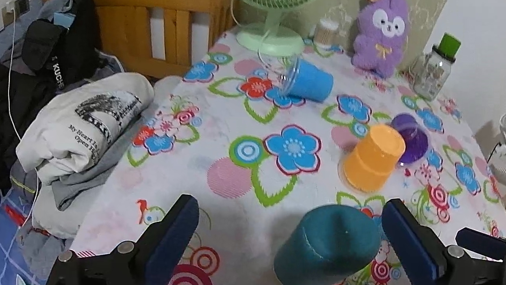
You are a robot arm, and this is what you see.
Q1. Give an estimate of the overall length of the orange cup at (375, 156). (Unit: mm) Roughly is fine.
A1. My estimate is 93 mm.

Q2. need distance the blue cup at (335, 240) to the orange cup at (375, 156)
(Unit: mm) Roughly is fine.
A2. They're about 155 mm apart.

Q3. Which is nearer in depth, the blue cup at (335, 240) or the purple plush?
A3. the blue cup

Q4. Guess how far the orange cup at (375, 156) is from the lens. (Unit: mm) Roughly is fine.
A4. 281 mm or so.

